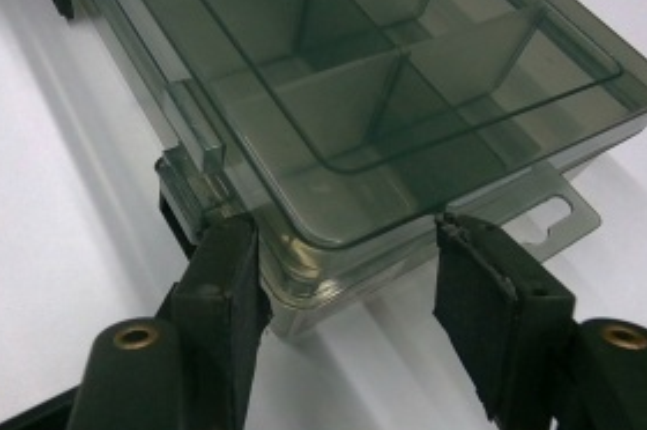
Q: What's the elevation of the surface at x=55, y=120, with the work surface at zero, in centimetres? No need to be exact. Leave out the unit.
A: 0
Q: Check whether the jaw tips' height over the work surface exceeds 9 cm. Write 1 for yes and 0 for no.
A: 0.
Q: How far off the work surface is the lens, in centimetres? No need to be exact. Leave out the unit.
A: 13
